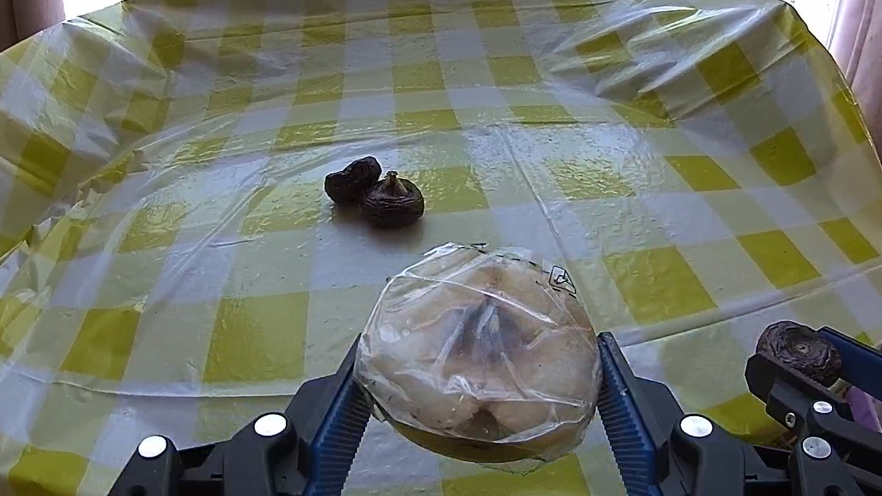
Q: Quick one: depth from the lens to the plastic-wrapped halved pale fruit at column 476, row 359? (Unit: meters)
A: 0.098 metres.
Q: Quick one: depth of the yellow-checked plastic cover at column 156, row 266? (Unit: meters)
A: 0.226 metres.
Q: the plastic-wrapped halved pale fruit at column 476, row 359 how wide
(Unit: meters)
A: 0.061 metres.
